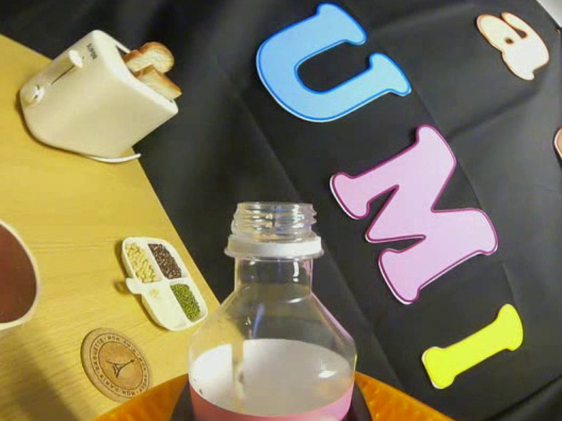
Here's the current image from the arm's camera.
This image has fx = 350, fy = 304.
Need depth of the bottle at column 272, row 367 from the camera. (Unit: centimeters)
about 9.4 centimeters
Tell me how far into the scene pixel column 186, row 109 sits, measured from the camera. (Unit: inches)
about 28.9 inches
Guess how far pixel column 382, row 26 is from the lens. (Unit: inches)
about 28.2 inches
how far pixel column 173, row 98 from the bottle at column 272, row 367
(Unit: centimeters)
about 51.3 centimeters
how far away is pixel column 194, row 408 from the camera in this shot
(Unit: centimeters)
about 10.3 centimeters
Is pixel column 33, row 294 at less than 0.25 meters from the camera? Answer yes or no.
yes
